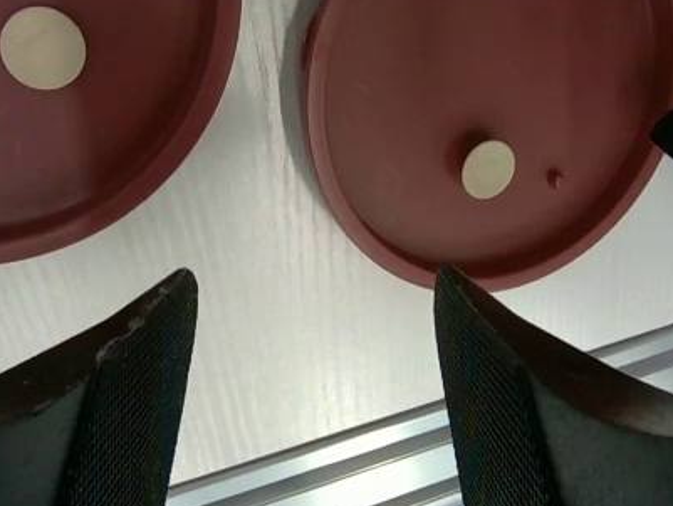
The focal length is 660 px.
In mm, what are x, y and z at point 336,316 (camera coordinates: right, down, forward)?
(0, 23, 243)

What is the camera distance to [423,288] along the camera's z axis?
23.6 centimetres

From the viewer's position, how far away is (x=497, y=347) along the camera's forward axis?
97 millimetres

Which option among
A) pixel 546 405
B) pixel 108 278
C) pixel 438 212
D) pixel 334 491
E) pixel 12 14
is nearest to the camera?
pixel 546 405

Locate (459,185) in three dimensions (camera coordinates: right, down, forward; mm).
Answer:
(43, -24, 233)

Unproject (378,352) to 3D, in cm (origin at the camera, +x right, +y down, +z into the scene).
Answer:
(1.6, 3.7, 25.6)

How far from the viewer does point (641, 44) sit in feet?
0.771

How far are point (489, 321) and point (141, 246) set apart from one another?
0.431ft

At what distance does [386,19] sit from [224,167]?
0.069 m

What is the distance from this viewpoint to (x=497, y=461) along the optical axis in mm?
97

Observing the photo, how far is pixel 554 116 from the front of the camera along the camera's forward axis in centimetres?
23.5

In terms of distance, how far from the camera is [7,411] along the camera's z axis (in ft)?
0.238

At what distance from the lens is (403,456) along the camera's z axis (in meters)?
0.283

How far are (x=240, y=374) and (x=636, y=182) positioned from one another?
6.41 inches

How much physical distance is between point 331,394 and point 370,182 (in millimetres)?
87

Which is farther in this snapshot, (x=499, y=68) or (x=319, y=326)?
(x=319, y=326)

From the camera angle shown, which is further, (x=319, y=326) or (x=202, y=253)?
(x=319, y=326)

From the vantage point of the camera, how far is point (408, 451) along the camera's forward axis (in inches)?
11.13

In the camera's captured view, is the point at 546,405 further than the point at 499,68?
No

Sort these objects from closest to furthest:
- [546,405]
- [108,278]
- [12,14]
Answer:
[546,405], [12,14], [108,278]

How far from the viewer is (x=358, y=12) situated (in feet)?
0.642

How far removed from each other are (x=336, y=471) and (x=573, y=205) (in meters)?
0.141

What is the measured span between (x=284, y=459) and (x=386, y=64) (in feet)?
0.509
